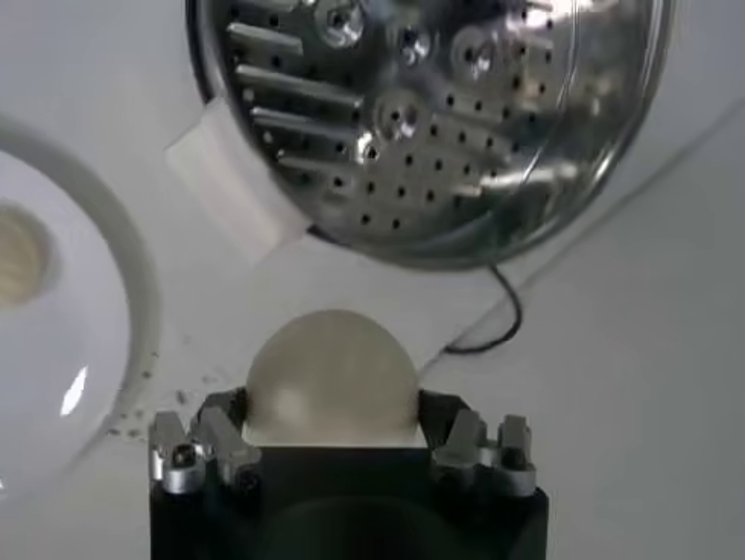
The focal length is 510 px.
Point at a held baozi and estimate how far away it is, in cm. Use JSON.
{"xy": [329, 378], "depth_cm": 22.3}
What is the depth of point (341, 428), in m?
0.218
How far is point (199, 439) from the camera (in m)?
0.164
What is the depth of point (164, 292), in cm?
46.8
